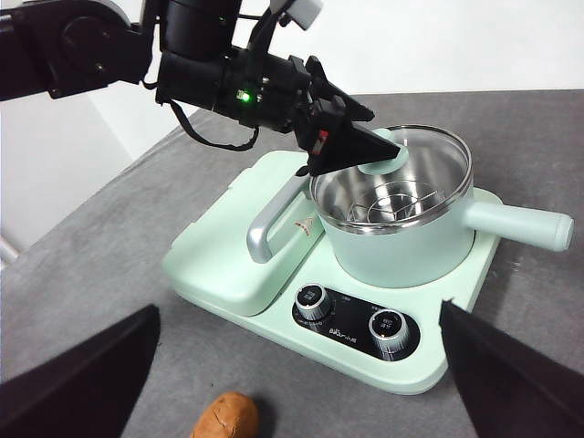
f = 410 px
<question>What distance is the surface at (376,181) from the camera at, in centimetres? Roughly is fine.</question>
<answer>The camera is 42 cm from the surface at (376,181).</answer>
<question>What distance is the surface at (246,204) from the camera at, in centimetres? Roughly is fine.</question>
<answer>The camera is 54 cm from the surface at (246,204).</answer>
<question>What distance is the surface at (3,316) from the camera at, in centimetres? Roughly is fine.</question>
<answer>The camera is 68 cm from the surface at (3,316).</answer>
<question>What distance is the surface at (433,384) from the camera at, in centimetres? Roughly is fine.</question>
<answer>The camera is 35 cm from the surface at (433,384).</answer>
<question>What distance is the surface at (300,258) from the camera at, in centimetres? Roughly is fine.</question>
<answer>The camera is 47 cm from the surface at (300,258).</answer>
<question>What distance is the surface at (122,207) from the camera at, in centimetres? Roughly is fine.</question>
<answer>The camera is 83 cm from the surface at (122,207).</answer>
